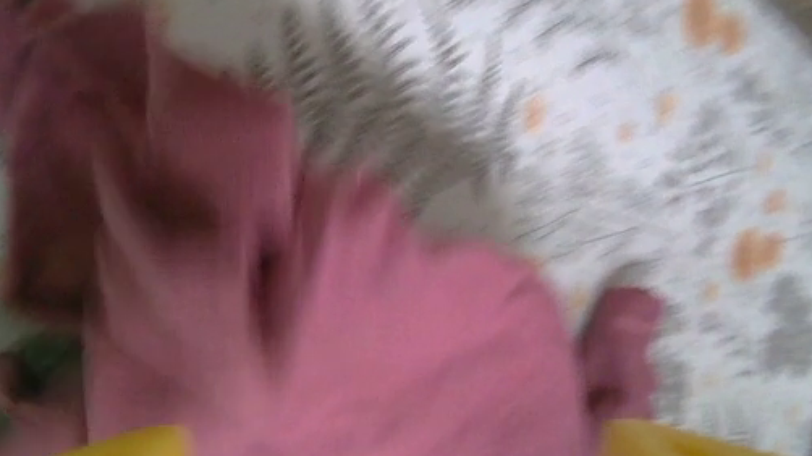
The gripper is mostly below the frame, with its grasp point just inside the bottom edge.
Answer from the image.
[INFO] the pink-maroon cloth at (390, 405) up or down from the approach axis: down
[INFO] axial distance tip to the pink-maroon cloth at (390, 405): 11.9 centimeters
